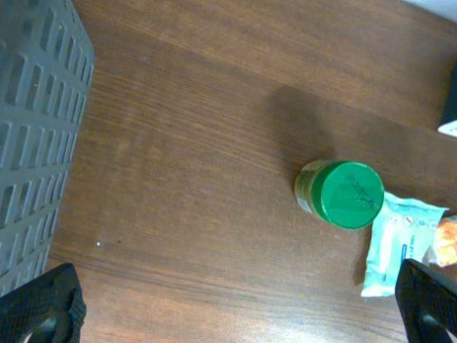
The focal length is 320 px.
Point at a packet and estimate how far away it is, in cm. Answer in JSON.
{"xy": [408, 219], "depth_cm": 37.9}
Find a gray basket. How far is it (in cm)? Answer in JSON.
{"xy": [10, 57], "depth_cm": 16.1}
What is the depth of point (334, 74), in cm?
39.2
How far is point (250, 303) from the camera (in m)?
0.383
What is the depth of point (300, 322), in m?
0.393
